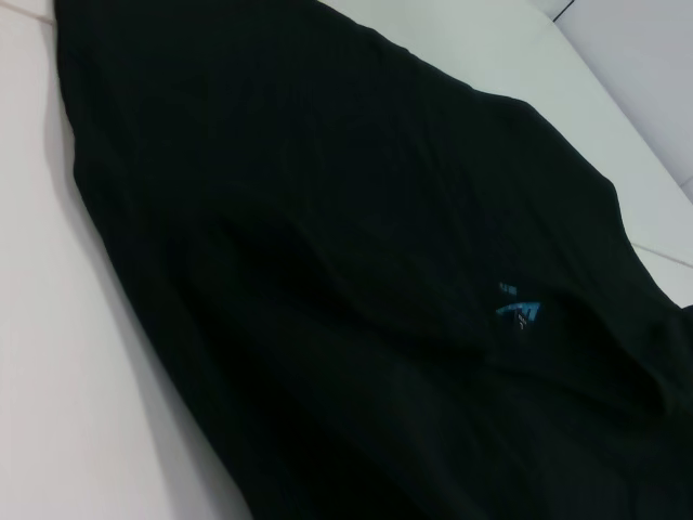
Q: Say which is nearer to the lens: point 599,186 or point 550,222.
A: Pretty sure it's point 550,222.
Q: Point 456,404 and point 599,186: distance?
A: 16.5 in
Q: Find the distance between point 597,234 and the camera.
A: Roughly 22.2 in.
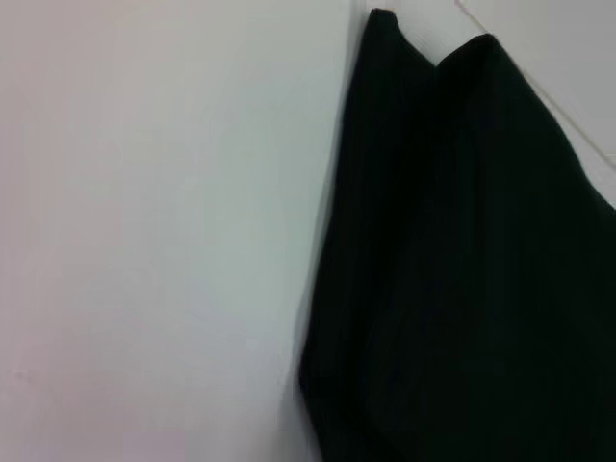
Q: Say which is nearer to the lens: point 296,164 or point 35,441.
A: Pretty sure it's point 35,441.
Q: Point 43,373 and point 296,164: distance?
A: 4.6 in
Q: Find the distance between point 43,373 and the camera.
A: Roughly 6.0 in.
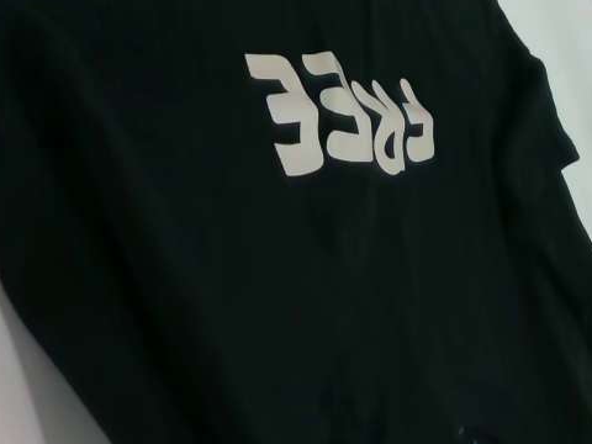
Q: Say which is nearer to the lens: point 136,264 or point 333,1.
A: Pretty sure it's point 136,264.
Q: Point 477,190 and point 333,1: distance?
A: 5.6 in
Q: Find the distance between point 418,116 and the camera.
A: Roughly 15.9 in.
